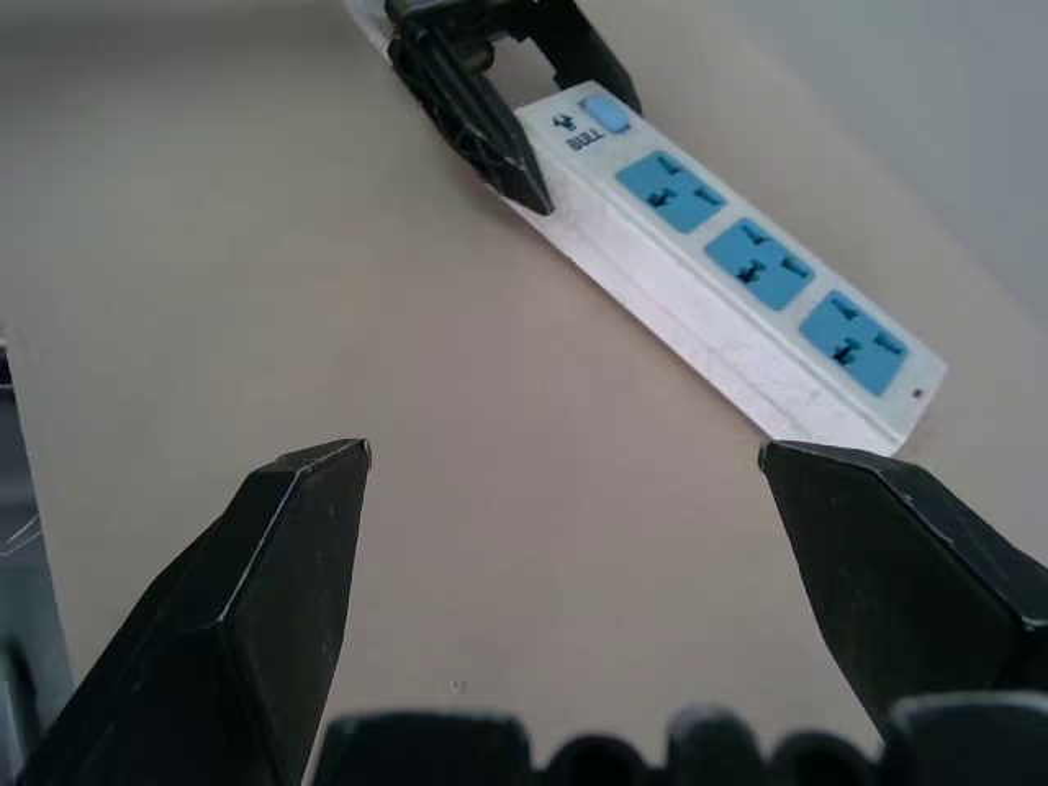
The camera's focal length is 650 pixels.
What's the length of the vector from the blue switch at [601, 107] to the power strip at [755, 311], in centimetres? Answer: about 10.9 cm
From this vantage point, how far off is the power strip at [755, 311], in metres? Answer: about 0.238 m
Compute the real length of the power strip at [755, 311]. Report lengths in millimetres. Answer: about 182 mm
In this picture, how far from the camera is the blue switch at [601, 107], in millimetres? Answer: about 269 mm
